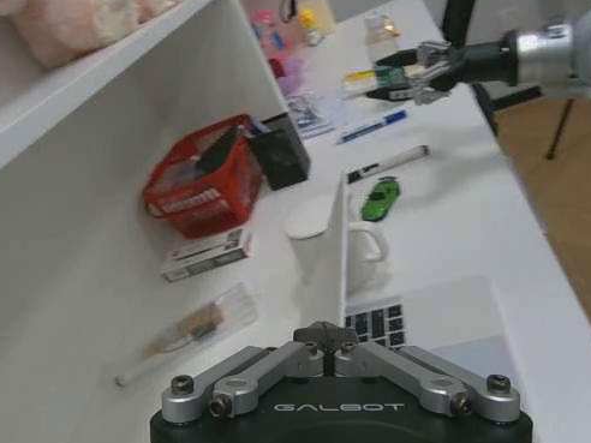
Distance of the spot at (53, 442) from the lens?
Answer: Its depth is about 541 millimetres.
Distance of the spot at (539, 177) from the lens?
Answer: Its depth is about 1728 millimetres.
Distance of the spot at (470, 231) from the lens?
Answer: Its depth is about 564 millimetres.
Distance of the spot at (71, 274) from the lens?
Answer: Its depth is about 637 millimetres.
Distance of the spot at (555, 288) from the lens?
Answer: Its depth is about 448 millimetres.
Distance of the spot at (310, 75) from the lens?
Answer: Its depth is about 1346 millimetres.
